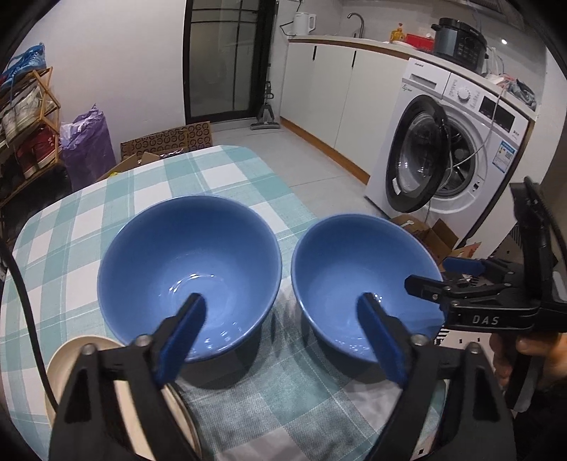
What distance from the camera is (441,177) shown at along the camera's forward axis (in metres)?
0.503

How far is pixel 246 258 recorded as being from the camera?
23.1 centimetres

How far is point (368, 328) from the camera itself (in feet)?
0.303

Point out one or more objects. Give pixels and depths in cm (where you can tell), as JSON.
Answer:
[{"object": "washing machine", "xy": [457, 142], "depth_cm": 65.8}, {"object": "checked tablecloth", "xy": [227, 177], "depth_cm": 41.8}, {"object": "beige plate", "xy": [62, 367]}]

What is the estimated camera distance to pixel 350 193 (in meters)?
1.224

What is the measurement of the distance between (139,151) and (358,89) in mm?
1264

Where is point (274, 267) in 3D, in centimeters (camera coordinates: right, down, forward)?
(-0.7, 2.7, 18.2)

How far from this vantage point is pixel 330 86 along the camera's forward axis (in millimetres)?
1200

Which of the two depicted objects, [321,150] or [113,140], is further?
[321,150]

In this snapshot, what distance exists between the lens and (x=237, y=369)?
0.193m

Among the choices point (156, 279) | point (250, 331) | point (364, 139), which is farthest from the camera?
point (364, 139)

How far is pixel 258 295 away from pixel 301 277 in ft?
0.145

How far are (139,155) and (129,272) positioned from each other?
953 millimetres

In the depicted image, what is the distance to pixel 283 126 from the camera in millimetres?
1873

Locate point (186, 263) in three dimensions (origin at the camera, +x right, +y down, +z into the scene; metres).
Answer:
(-0.114, 0.033, 0.243)

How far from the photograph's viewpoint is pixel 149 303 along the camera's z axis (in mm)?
194

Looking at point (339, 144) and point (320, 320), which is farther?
point (339, 144)

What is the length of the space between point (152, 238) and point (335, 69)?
4.916 feet
